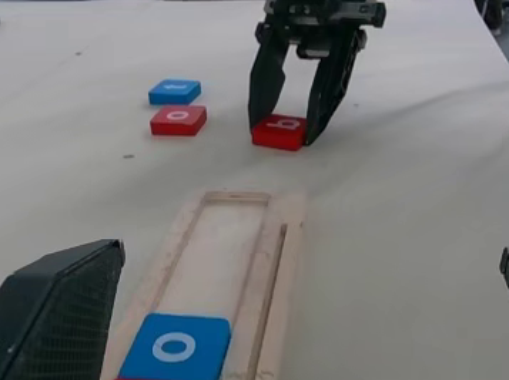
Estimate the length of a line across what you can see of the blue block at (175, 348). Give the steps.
Physical size ~ 3.3 cm
Opposite edges: (134, 341), (224, 357)
Apparent size = sqrt((224 - 134)**2 + (357 - 341)**2) = 91 px
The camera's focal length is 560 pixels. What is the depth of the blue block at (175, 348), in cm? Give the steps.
Depth = focal length * physical size / apparent size = 560 * 3.3 / 91 = 20.3 cm
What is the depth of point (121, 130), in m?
0.394
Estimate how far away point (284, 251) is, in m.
0.255
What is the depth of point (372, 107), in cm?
41.7
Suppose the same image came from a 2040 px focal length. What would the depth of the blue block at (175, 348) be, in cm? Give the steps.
Depth = focal length * physical size / apparent size = 2040 * 3.3 / 91 = 74.0 cm
